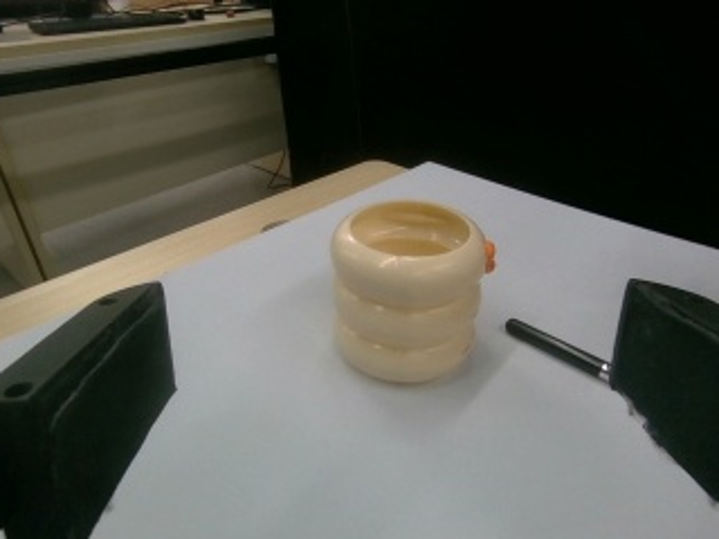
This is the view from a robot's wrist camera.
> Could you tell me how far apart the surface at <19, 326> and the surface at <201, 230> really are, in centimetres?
21.1
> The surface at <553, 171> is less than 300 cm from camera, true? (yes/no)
Yes.
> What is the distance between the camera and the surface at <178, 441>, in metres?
0.293
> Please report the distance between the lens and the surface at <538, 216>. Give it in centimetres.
55.5
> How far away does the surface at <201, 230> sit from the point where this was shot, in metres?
0.556
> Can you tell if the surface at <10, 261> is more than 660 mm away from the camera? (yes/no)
Yes.
